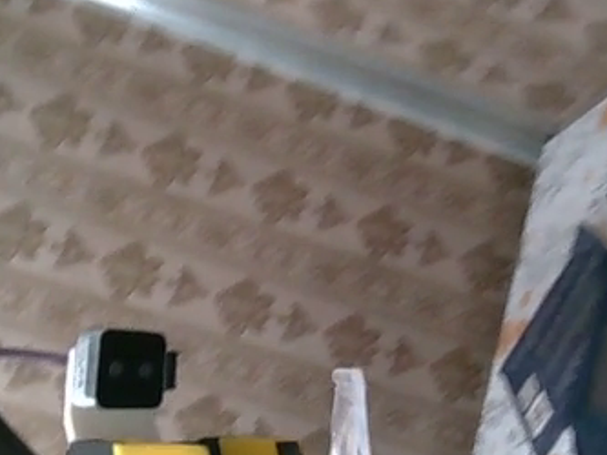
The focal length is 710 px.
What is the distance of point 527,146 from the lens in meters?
0.907

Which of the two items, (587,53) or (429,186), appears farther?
(429,186)

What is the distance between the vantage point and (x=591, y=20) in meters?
0.709

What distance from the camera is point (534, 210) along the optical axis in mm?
839

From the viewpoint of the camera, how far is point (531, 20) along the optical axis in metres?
0.739

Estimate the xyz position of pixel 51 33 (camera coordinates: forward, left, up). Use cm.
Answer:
(87.5, 29.8, 22.9)

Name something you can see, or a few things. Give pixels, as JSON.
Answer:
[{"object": "folder", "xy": [345, 452]}]

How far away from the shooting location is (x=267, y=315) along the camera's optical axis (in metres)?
0.832

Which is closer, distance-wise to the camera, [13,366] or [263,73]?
[13,366]

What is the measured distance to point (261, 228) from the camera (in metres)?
0.857

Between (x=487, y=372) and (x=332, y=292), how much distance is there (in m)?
0.215

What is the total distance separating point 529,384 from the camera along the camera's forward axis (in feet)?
2.196

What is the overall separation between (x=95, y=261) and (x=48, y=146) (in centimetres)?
14.6

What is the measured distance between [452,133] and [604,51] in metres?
0.223

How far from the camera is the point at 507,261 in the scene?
895mm

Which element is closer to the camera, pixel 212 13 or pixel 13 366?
pixel 13 366

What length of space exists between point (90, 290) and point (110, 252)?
0.160 ft

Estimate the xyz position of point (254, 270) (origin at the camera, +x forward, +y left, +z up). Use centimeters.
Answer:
(84.3, 5.7, -5.1)
